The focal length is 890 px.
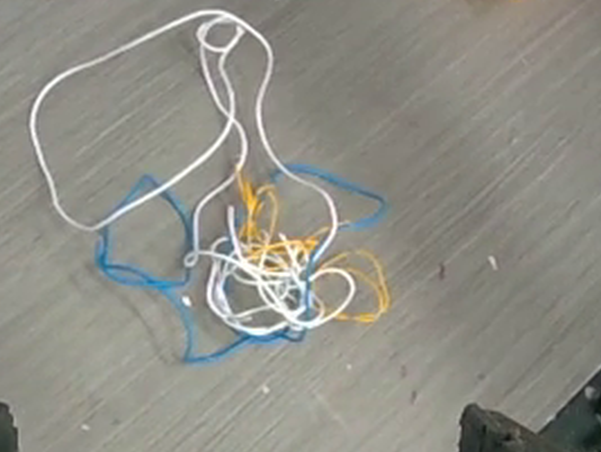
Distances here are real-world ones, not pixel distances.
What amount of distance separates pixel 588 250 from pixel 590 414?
10.0 centimetres

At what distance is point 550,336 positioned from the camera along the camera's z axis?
531mm

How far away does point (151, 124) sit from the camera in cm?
45.3

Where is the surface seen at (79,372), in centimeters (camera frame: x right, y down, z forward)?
(-10.7, 7.1, 42.1)

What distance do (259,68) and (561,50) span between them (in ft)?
0.659

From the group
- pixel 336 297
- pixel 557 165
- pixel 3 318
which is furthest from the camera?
pixel 557 165

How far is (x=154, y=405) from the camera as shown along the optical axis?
1.419ft

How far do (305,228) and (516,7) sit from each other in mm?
198

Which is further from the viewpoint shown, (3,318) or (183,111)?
(183,111)

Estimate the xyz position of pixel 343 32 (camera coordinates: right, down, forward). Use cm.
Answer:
(2.3, -10.6, 50.5)

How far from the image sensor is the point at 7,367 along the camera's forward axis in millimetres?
408

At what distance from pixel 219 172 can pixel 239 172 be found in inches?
0.44

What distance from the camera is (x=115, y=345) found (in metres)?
0.430

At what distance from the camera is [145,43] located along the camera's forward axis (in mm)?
459

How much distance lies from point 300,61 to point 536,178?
163 mm

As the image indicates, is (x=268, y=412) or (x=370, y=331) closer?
(x=268, y=412)

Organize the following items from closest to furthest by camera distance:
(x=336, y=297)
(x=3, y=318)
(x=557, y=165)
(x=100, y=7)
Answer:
(x=3, y=318) < (x=100, y=7) < (x=336, y=297) < (x=557, y=165)

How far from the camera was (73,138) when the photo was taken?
1.432ft

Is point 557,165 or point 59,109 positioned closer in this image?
point 59,109

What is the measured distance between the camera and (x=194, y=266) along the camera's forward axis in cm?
45.2

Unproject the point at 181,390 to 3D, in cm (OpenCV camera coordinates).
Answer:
(-6.0, 8.3, 43.9)

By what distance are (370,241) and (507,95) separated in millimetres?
131

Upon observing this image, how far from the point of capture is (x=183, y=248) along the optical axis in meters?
0.451
